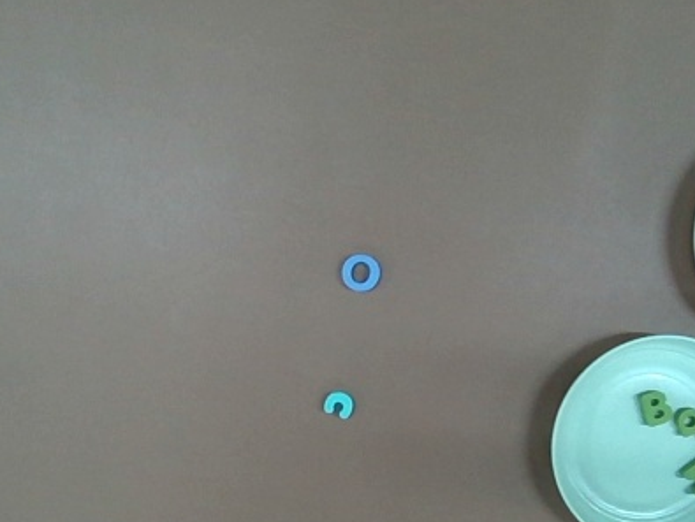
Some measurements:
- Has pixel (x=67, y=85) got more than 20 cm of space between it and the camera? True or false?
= True
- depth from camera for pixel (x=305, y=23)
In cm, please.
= 60.3
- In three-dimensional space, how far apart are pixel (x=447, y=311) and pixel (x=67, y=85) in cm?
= 38.2
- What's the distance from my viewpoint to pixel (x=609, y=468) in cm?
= 61.2
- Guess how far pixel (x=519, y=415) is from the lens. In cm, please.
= 61.3
